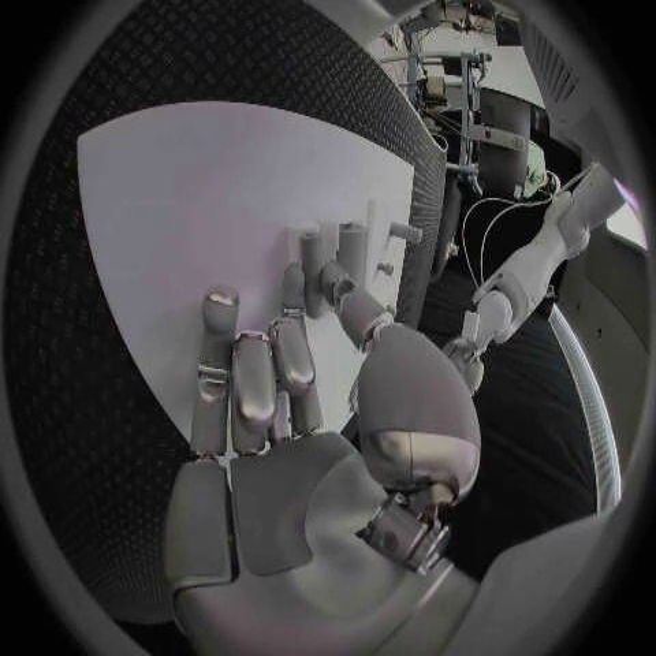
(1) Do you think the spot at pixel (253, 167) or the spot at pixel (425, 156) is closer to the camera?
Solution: The spot at pixel (253, 167)
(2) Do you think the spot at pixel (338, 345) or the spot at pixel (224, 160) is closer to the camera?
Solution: The spot at pixel (224, 160)
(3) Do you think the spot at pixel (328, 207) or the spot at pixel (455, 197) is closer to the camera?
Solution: The spot at pixel (328, 207)
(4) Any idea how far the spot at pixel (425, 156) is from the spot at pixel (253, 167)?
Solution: 398 millimeters
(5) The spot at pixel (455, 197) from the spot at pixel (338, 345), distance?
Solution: 1527 millimeters
